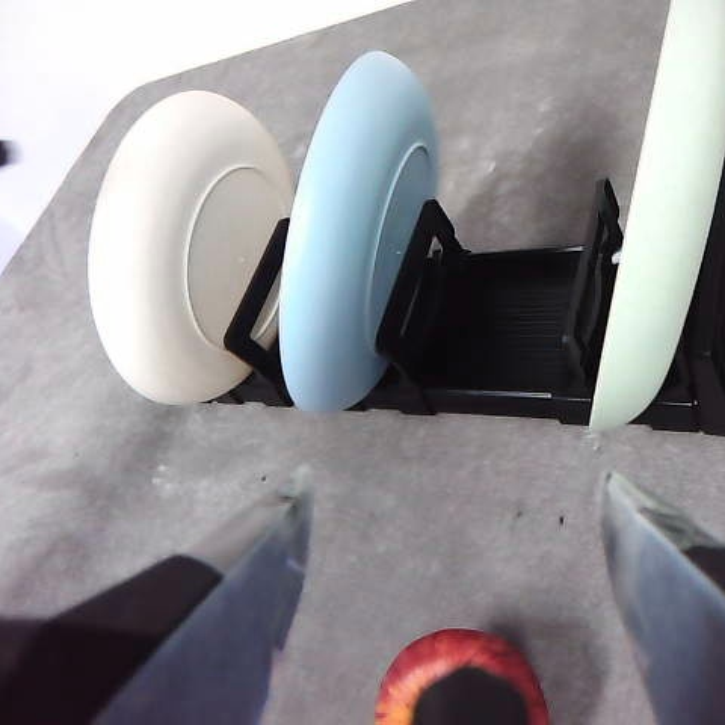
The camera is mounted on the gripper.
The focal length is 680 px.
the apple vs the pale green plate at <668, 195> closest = The pale green plate.
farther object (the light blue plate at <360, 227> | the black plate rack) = The black plate rack.
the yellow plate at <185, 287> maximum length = 7.6 in.
